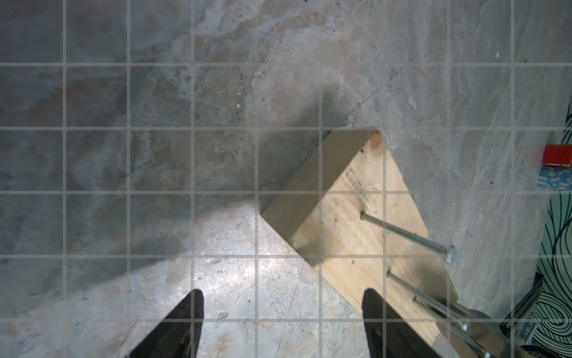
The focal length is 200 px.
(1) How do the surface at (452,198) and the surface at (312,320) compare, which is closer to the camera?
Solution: The surface at (312,320)
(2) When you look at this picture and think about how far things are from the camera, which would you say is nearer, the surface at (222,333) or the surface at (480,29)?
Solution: The surface at (222,333)
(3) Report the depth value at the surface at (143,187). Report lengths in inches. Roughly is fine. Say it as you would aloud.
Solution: Four inches
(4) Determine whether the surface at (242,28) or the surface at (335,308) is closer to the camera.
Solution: The surface at (242,28)
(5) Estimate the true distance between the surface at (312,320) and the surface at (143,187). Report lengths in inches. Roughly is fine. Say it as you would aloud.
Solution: Six inches
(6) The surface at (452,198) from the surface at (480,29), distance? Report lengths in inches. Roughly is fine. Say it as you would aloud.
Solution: Seven inches
